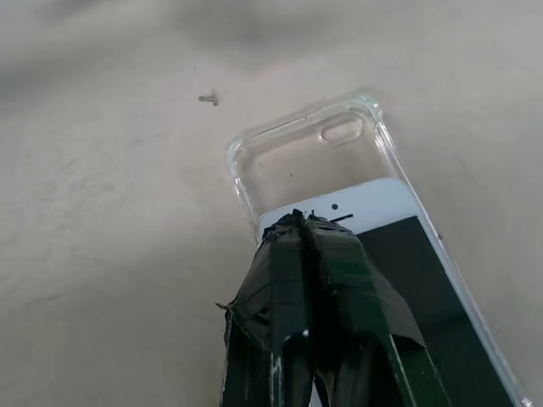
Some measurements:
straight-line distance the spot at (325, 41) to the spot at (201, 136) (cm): 7
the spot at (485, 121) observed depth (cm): 13
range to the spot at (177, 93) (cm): 14
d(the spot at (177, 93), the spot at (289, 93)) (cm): 5
